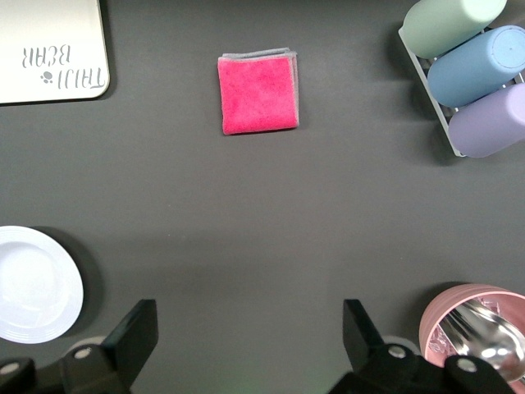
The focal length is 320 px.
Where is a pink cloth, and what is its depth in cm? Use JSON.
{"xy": [259, 92], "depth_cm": 49.5}
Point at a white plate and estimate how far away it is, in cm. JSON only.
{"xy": [41, 282], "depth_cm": 57.4}
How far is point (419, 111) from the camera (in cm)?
50.8
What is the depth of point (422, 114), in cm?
50.9
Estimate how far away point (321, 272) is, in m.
0.561
